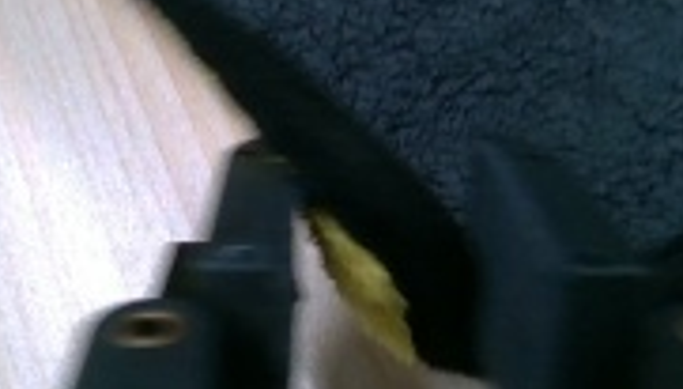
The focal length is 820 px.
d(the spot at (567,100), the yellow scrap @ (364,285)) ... 4.2 centimeters
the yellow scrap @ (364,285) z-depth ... 9.7 centimeters
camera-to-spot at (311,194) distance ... 10.1 centimeters
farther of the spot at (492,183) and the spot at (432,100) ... the spot at (432,100)
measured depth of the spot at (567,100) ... 11.5 centimeters
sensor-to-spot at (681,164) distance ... 10.7 centimeters
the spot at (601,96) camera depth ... 11.5 centimeters
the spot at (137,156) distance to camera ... 13.7 centimeters
